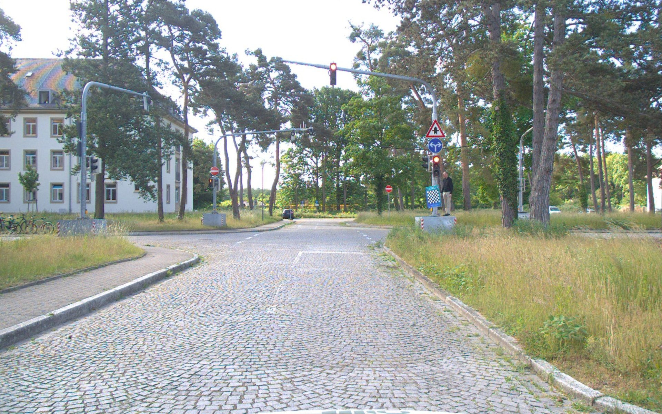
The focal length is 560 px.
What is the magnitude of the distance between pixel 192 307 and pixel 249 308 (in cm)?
102

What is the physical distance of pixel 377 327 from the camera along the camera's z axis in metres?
7.41

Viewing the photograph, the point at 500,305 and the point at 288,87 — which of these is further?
the point at 288,87

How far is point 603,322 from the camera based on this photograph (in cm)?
623

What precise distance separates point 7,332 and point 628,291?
826 centimetres

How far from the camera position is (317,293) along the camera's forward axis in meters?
10.1

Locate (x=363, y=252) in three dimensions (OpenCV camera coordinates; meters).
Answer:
(0.96, 1.66, 19.90)

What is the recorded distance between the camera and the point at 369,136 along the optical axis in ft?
171

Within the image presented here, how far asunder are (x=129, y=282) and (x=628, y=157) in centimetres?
7346

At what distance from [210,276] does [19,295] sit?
4374mm

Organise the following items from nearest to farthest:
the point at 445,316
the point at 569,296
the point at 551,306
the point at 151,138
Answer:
the point at 569,296 → the point at 551,306 → the point at 445,316 → the point at 151,138

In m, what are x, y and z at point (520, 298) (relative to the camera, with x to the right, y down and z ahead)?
(2.54, 1.25, 7.67)

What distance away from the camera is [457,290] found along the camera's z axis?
1023cm

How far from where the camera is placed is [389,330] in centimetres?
728

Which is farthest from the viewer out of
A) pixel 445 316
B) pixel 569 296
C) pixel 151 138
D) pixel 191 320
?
pixel 151 138

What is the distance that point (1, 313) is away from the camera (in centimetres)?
797

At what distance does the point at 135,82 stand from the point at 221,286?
2897 centimetres

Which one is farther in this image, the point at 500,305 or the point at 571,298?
the point at 500,305

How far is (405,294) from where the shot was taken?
34.2ft

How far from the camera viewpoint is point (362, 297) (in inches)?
387

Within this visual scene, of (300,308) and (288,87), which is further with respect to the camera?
(288,87)

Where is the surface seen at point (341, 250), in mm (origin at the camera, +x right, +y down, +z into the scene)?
(184, 1636, 20402)

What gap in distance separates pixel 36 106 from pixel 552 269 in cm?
6779
